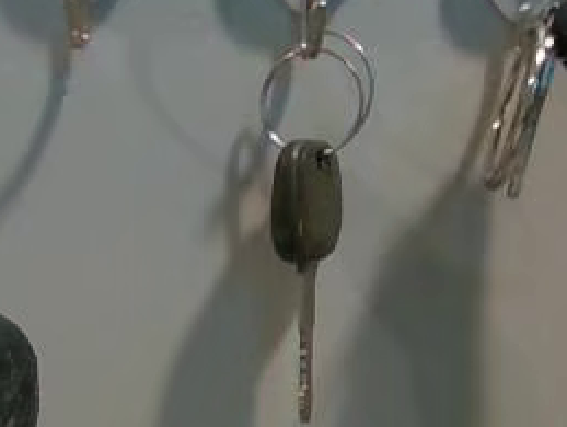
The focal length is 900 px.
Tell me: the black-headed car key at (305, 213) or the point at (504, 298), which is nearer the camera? The black-headed car key at (305, 213)
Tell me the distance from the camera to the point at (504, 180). 269 millimeters
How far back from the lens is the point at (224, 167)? 259 millimeters
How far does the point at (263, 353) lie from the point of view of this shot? 270 millimeters
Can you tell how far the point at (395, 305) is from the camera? 272 millimeters
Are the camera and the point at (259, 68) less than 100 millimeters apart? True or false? False
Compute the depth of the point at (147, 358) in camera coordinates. 266 millimeters
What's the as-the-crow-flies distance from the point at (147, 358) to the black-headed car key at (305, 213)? 70 millimeters
